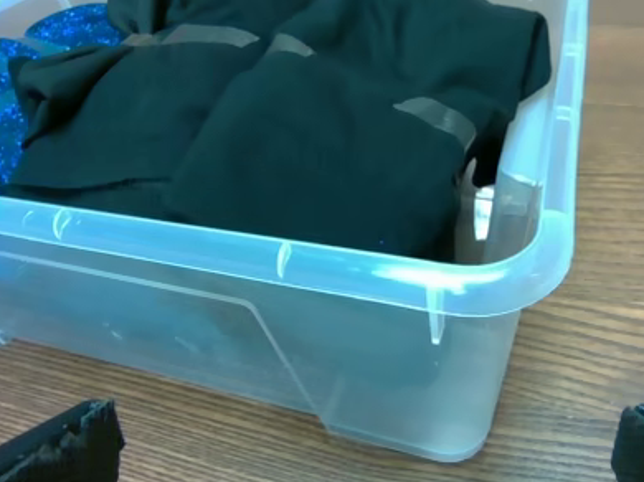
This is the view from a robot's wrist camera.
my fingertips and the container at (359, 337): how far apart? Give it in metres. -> 0.08
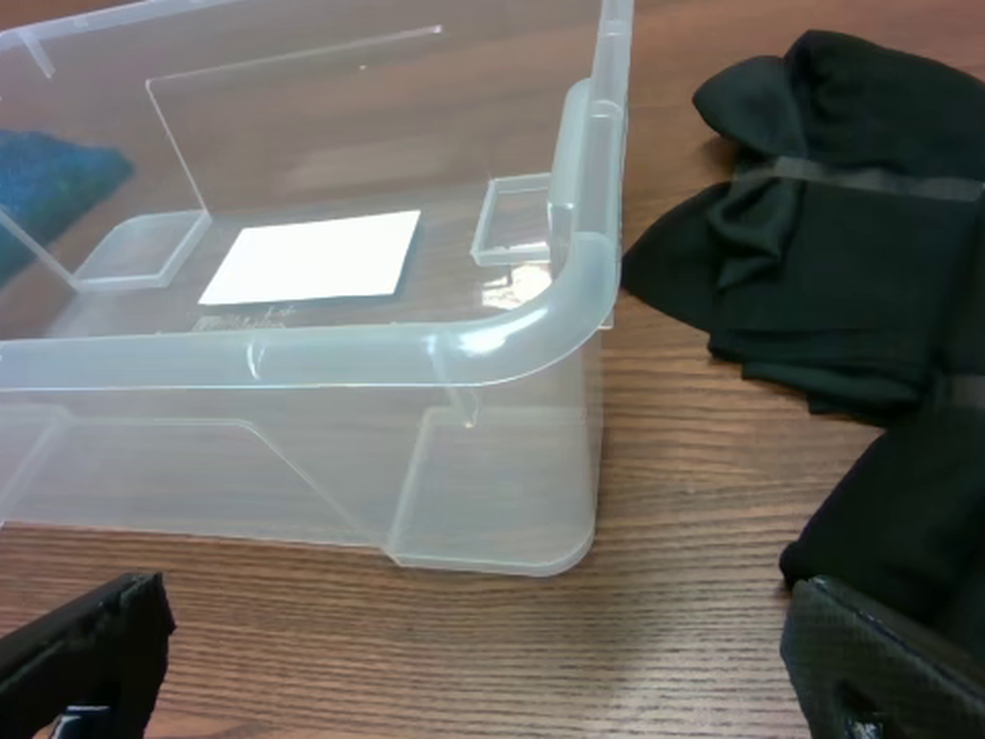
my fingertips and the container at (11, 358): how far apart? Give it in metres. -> 0.14
